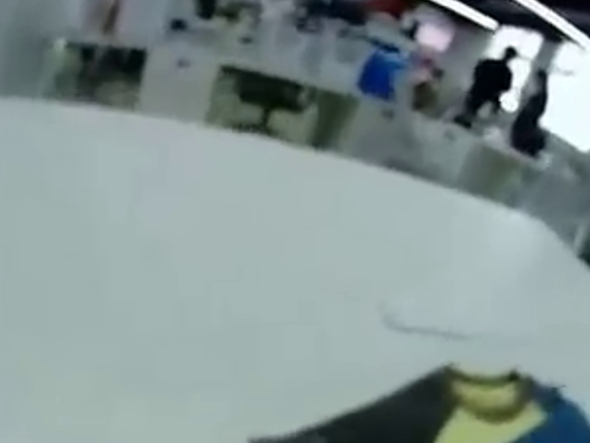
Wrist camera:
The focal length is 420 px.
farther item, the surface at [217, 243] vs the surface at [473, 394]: The surface at [217, 243].
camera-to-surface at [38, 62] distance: 88 inches.
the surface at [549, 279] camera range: 31 inches.
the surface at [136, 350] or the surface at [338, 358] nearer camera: The surface at [136, 350].
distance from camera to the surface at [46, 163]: 24 inches.
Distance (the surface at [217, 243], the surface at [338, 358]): 9 inches.
